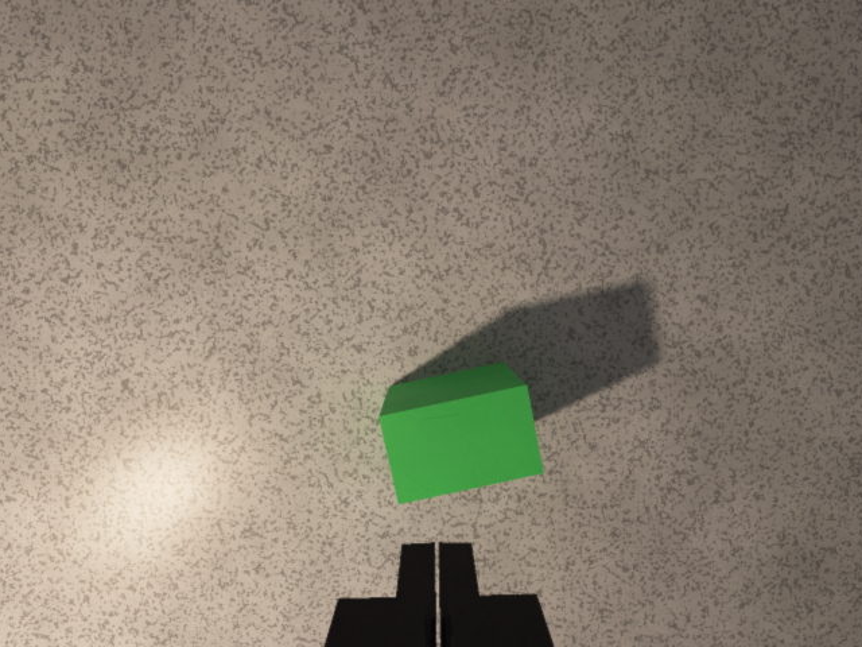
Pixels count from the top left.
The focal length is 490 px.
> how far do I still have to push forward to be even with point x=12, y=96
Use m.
0.181 m
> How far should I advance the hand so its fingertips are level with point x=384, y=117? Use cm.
18.4 cm
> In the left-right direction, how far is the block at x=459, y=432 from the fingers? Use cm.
1.2 cm right
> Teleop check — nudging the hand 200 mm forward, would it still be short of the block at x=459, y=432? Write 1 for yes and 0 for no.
0
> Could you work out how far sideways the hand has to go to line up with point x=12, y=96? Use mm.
248 mm left
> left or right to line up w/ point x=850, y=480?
right
